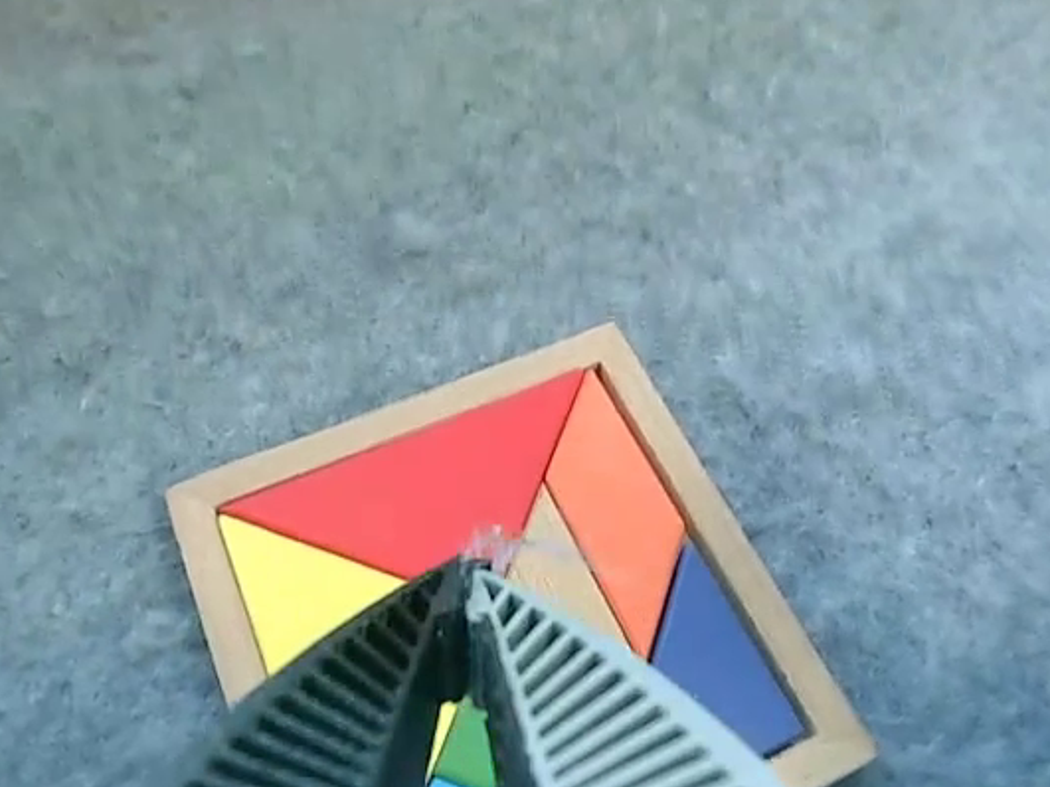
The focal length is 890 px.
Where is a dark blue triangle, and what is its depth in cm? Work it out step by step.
Location: (726, 651)
Edges: (669, 594), (770, 754)
Apparent size = sqrt((770 - 669)^2 + (754 - 594)^2) = 189 px
Actual size ≈ 4.0 cm
Distance = focal length * actual size / apparent size = 890 * 4.0 / 189 = 18.8 cm
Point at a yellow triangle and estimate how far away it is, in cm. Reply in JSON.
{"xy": [291, 590], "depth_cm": 20.5}
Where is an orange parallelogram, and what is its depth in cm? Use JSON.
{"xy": [615, 507], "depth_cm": 21.6}
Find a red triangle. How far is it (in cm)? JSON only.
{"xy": [420, 485], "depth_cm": 21.8}
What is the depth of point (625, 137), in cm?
29.0
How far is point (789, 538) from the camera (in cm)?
22.2
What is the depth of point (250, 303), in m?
0.257
